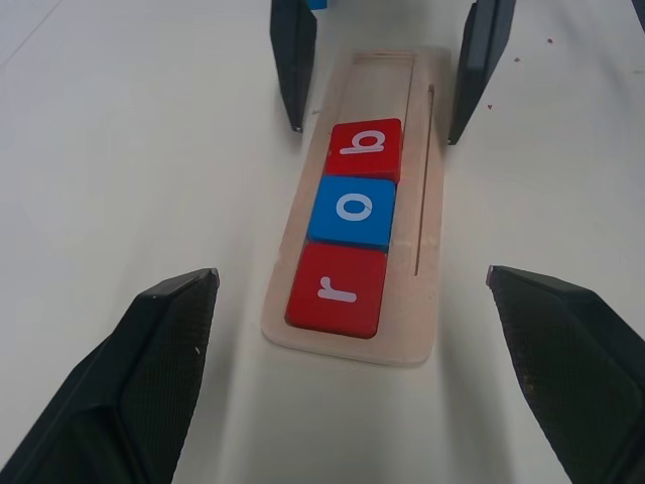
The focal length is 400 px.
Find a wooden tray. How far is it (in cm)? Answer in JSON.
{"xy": [377, 85], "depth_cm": 18.1}
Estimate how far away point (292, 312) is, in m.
0.120
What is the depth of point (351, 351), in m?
0.116
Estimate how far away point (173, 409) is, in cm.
7.2
